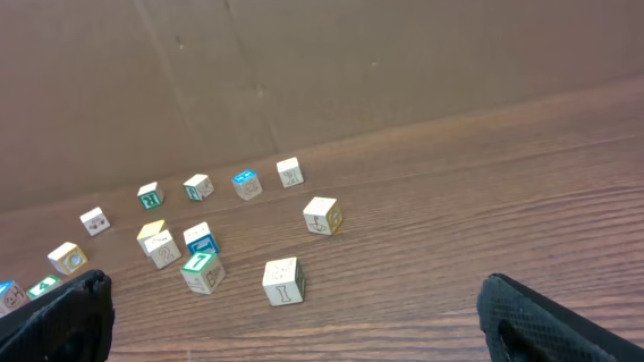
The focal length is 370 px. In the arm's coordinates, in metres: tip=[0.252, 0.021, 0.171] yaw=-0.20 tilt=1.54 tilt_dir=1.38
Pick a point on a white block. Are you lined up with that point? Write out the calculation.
White block: pixel (282, 280)
Going straight down, the gripper lands: below the image
Offset right in the image: about -0.066 m
Offset up in the image: about 0.173 m
Image right, in the arm's axes = (cos(yaw), sin(yaw)) = (cos(-0.20), sin(-0.20)) = (0.980, -0.199)
Image up, in the arm's axes = (-sin(yaw), cos(yaw)) = (0.199, 0.980)
Move = offset right * image right + offset up * image up = -0.066 * (0.980, -0.199) + 0.173 * (0.199, 0.980) = (-0.030, 0.183) m
Goal = tip + move = (0.252, 0.021) + (-0.030, 0.183) = (0.222, 0.204) m
Length of the move = sqrt((-0.030)^2 + 0.183^2) = 0.185 m
Lined up (within 0.02 m)? 0.185 >= 0.02, so no
